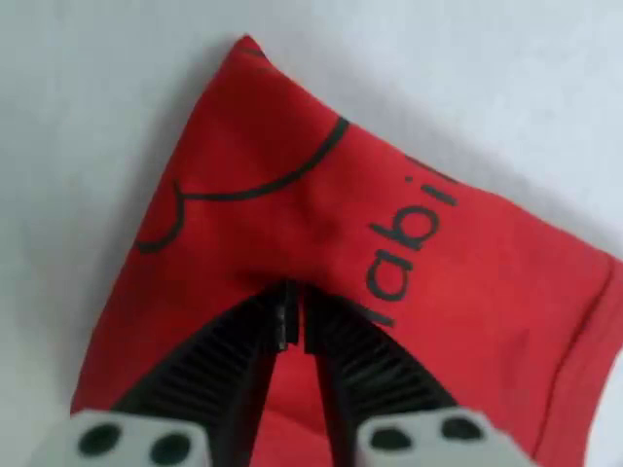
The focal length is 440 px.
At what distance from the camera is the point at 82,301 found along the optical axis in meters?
0.15

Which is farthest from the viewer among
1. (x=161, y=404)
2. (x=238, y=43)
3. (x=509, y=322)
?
(x=509, y=322)

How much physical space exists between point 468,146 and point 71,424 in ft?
0.40

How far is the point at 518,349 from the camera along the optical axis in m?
0.15

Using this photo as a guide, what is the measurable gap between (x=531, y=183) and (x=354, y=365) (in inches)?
3.35

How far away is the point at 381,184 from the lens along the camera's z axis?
0.13 meters

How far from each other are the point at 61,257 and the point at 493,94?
0.482 ft

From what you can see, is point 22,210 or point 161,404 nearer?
point 161,404

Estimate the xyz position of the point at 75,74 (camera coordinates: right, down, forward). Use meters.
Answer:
(-0.072, -0.046, 0.128)

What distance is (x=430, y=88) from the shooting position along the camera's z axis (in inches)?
5.09

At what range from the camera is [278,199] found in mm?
130

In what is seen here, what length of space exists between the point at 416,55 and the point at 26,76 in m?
0.11

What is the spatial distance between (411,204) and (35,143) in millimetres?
116

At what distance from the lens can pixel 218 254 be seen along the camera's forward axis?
134mm

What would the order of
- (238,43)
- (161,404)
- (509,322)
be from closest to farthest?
(161,404)
(238,43)
(509,322)

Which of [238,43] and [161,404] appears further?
[238,43]

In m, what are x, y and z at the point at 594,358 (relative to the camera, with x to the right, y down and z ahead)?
(0.095, 0.043, 0.153)

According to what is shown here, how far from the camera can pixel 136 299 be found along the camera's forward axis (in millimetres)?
137

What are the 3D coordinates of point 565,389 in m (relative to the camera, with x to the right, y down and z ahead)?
(0.087, 0.056, 0.157)

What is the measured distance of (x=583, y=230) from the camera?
14.3 centimetres

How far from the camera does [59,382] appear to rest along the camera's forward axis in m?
0.17

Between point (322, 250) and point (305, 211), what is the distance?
13 millimetres
